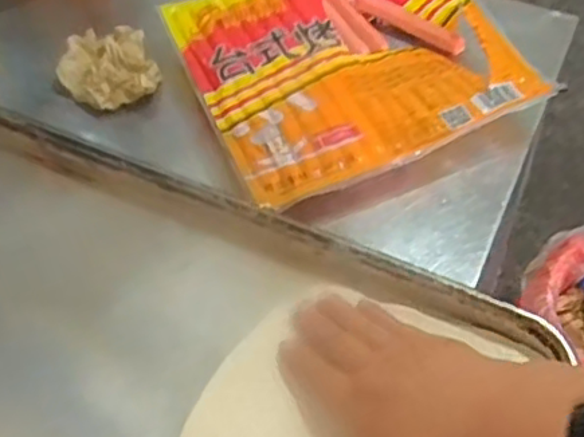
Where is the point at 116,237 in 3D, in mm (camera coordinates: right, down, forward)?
(-124, 14, 545)

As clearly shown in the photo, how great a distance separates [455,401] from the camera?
36.6 centimetres

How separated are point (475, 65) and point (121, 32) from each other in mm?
351

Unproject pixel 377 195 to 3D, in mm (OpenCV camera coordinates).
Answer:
(75, -21, 654)

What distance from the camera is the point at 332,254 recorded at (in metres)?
0.497

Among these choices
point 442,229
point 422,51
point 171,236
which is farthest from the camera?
point 422,51

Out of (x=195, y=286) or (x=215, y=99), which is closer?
(x=195, y=286)

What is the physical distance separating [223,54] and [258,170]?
14.3 cm

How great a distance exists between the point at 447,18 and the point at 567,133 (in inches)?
39.32

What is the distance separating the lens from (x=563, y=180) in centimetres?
160.3

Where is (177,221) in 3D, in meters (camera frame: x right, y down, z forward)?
(-0.081, 0.002, 0.543)

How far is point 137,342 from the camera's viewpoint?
0.502 meters

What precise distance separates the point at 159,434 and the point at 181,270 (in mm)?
115

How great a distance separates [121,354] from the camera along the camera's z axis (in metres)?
0.497

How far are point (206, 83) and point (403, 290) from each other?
303 millimetres

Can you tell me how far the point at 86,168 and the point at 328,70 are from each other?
238mm

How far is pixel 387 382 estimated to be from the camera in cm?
40.7

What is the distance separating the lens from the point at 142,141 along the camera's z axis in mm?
709

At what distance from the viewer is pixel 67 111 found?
0.725 metres

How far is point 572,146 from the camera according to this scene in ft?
5.335

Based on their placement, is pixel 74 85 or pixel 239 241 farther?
pixel 74 85

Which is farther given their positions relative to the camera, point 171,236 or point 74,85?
point 74,85

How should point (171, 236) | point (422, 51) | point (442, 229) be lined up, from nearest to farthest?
point (171, 236) → point (442, 229) → point (422, 51)
